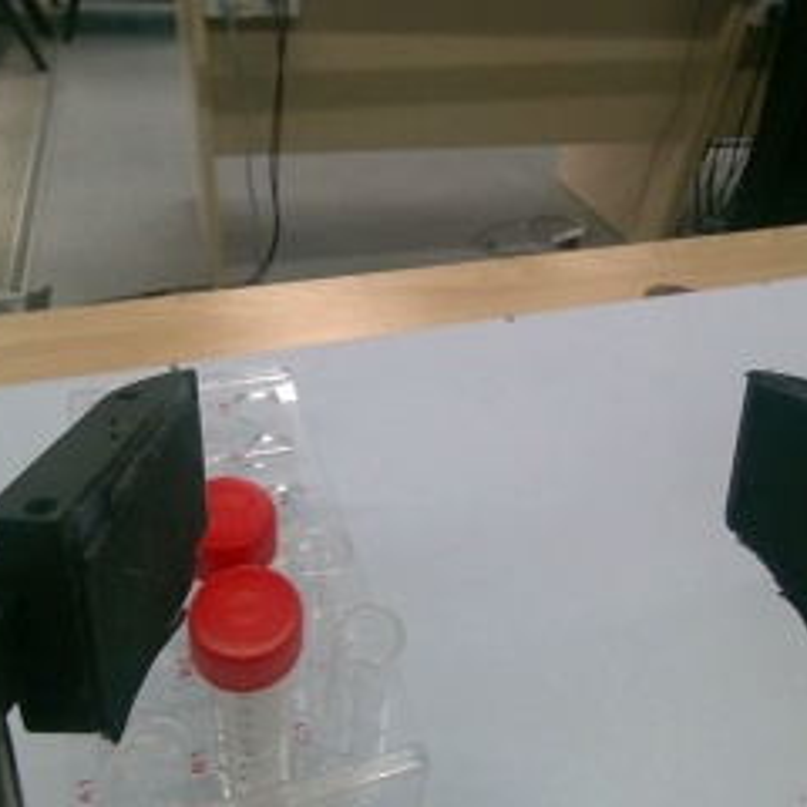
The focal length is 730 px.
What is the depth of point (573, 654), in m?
0.271
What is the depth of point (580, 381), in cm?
40.1
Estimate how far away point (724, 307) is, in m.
0.473
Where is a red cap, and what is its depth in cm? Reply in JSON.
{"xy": [247, 613], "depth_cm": 13.1}
